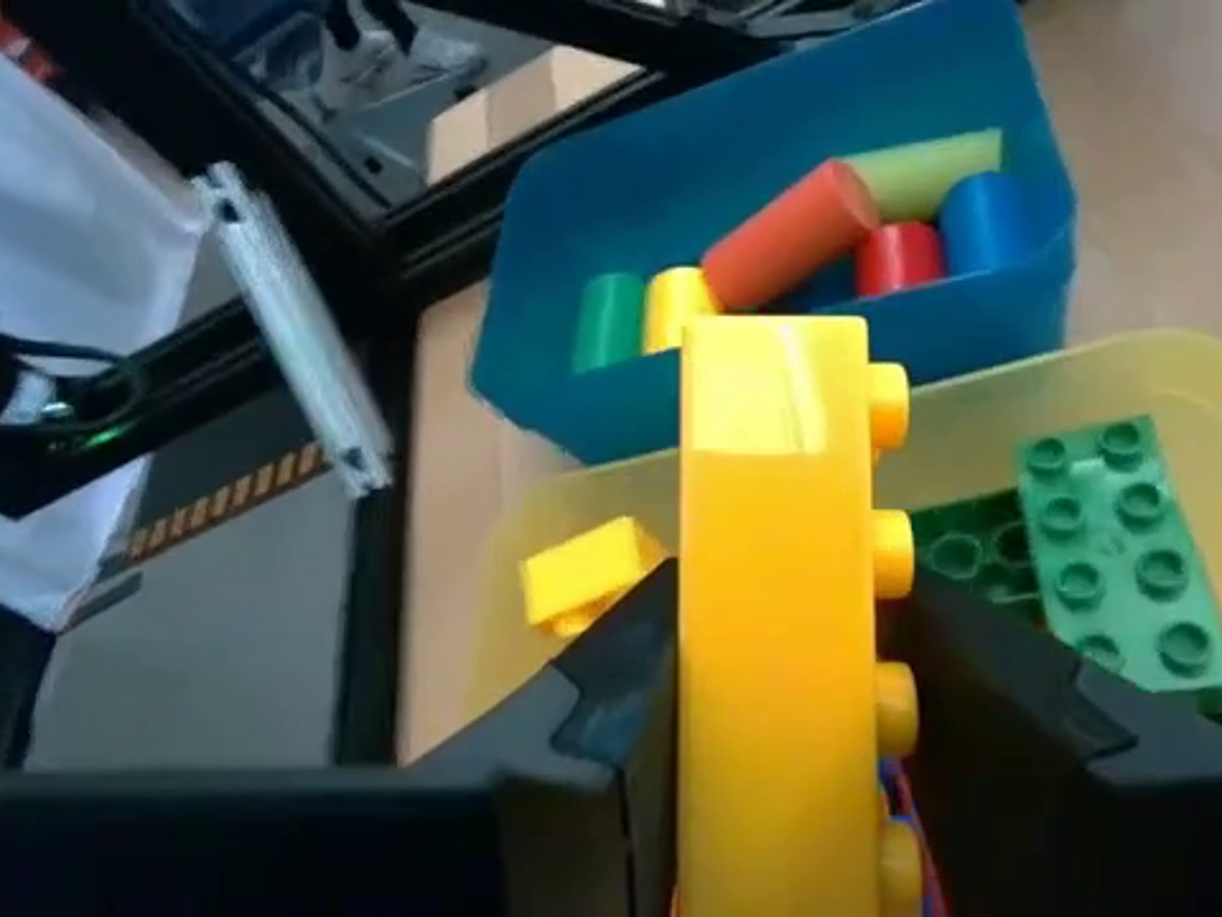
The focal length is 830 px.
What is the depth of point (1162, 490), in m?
0.177
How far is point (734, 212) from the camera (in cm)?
31.9
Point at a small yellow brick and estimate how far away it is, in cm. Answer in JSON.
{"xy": [581, 566], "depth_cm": 20.9}
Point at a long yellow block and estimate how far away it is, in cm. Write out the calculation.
Location: (770, 485)
Edges: (678, 616), (874, 616)
Span in pixels = 874 − 678 = 196 px
Real span ≈ 1.9 cm
Depth = focal length × real span ÷ span in pixels = 830 × 1.9 ÷ 196 = 8.0 cm
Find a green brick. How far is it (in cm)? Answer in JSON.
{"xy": [1118, 551], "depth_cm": 17.7}
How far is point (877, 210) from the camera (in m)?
0.278
